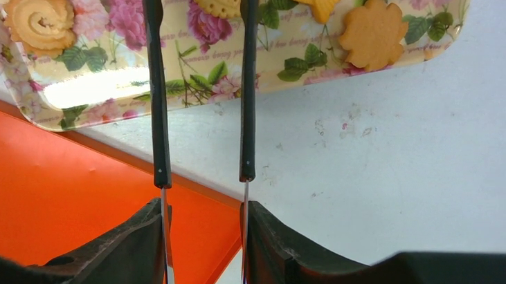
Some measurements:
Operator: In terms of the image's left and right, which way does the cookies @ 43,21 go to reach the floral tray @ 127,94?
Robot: Right
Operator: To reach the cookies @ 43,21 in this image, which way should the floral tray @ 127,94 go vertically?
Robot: Up
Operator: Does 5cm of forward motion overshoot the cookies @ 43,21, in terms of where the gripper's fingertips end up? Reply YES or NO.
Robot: NO
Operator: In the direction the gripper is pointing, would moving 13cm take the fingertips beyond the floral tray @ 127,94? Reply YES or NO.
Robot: YES
